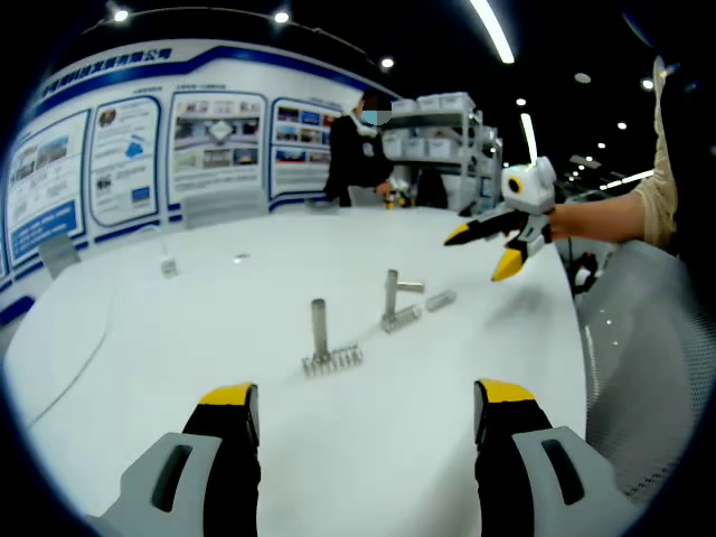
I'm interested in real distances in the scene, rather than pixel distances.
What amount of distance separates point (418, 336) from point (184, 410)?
0.229 metres

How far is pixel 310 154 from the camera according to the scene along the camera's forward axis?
2203 millimetres

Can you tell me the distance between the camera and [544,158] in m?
0.229

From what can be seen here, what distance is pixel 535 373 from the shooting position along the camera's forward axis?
0.559 feet

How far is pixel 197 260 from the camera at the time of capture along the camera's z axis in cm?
43.1

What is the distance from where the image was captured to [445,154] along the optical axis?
2.032 meters

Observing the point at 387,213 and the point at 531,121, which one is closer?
the point at 387,213

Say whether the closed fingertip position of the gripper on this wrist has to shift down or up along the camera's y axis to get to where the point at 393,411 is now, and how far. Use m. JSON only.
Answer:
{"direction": "down", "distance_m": 0.039}

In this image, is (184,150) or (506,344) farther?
(184,150)

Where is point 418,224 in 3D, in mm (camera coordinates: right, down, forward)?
(222, -199, 900)

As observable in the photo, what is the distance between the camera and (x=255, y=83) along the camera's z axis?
1499 millimetres

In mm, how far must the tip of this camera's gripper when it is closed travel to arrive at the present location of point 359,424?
48

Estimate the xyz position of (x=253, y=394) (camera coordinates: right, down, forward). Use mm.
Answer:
(-52, 56, 94)

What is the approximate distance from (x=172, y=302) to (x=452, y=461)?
1.221 feet

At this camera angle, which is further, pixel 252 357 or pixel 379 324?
pixel 379 324

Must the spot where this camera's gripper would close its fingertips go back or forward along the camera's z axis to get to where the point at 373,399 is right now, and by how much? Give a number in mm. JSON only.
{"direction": "forward", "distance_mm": 44}

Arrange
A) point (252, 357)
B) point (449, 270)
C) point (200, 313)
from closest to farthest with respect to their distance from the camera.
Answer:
point (252, 357)
point (200, 313)
point (449, 270)

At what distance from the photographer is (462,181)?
6.432 feet

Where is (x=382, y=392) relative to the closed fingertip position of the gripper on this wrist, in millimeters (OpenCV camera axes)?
(12, 32, 51)

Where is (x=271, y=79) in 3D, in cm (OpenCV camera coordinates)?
(-87.7, -187.8, 158.1)

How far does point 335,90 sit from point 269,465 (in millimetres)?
3002

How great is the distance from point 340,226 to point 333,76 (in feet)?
8.064

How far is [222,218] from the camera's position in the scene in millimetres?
896

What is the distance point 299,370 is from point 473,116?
2689 millimetres

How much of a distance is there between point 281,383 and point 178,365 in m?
0.108

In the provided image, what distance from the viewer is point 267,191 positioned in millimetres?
2019

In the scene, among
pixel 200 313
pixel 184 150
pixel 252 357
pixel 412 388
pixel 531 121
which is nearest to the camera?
pixel 412 388
